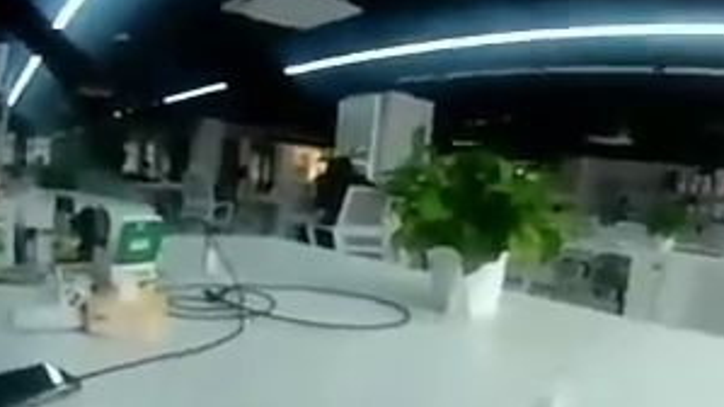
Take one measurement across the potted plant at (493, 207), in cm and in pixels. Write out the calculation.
Real span ≈ 26.5 cm
Edges: (423, 256), (543, 174)
Span in pixels = √((543 − 423)² + (256 − 174)²) = 145 px
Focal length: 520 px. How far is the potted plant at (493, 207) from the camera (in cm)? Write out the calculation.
Depth = focal length × real span / span in pixels = 520 × 26.5 / 145 = 95.0 cm
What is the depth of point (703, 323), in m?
1.02
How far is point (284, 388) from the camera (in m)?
0.54
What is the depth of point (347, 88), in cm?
526.2
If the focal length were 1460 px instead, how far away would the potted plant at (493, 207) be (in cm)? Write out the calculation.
Depth = focal length × real span / span in pixels = 1460 × 26.5 / 145 = 266.8 cm
